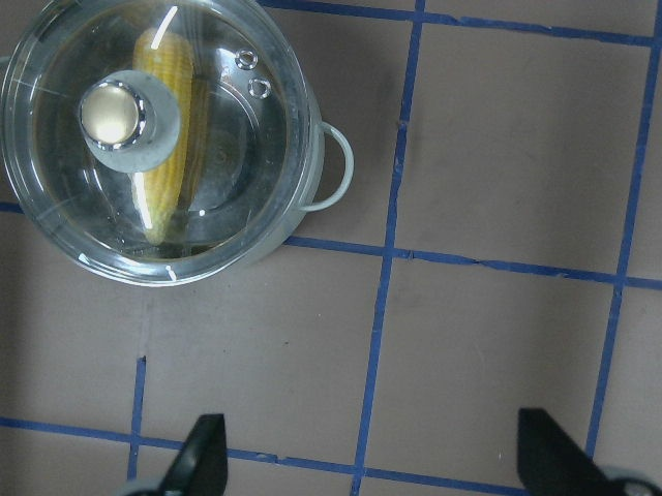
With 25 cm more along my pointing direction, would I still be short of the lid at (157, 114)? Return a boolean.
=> False
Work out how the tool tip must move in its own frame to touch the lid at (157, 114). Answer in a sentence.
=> The hand-frame displacement from the fingertips to the lid at (157, 114) is 13.0 cm left, 12.9 cm up and 17.8 cm forward.
